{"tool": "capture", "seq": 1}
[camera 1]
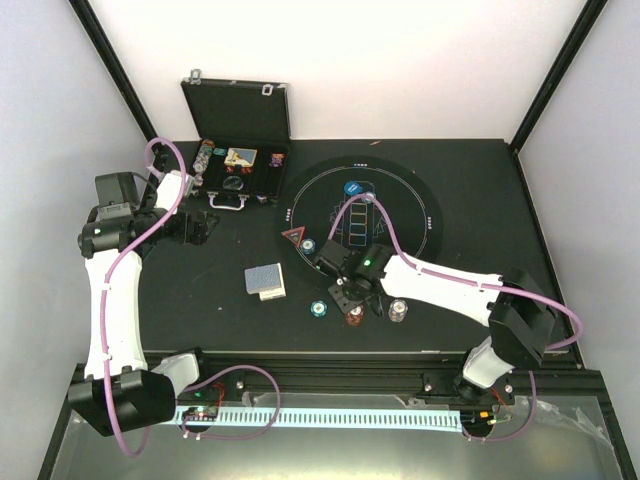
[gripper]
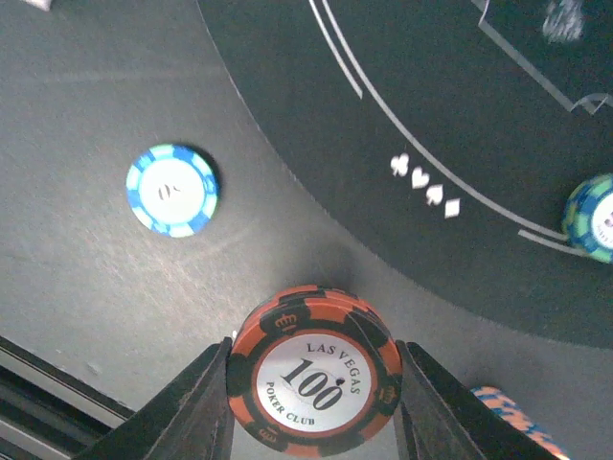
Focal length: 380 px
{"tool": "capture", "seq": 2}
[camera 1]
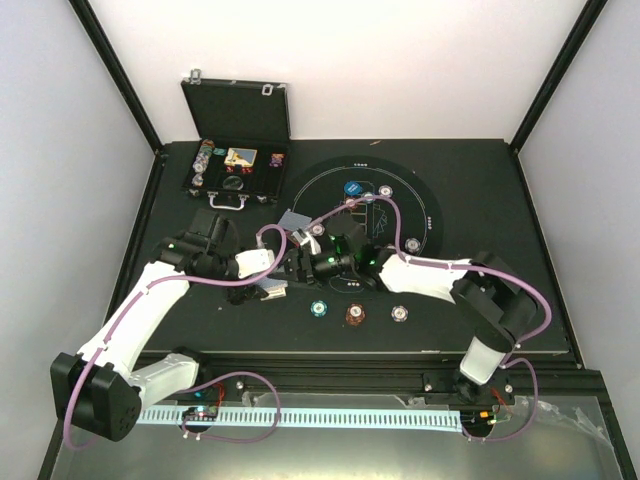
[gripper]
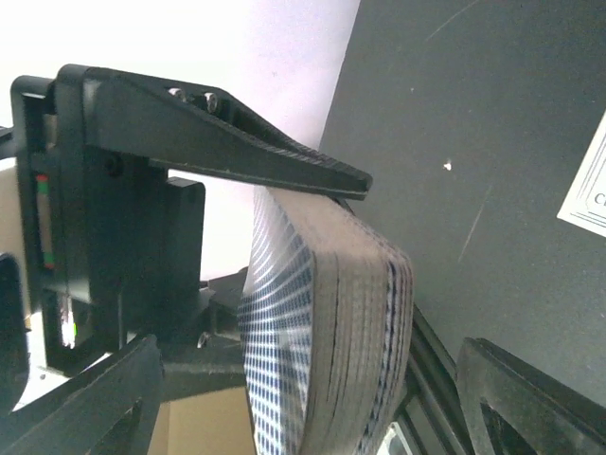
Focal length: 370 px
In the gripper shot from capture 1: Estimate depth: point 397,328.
7.4 inches
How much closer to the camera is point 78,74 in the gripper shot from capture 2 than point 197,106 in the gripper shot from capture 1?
2.8 inches
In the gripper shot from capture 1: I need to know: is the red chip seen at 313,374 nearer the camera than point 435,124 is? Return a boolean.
true
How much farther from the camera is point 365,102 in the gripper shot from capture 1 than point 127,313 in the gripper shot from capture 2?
1.8 inches
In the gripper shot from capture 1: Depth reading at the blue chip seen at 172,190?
6.6 inches
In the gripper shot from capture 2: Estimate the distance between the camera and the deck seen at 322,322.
2.8 inches
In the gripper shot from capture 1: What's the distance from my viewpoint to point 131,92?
6.5 inches
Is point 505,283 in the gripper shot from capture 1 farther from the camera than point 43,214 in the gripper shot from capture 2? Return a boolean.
true
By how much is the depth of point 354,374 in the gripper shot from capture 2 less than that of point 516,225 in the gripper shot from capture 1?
4.2 inches
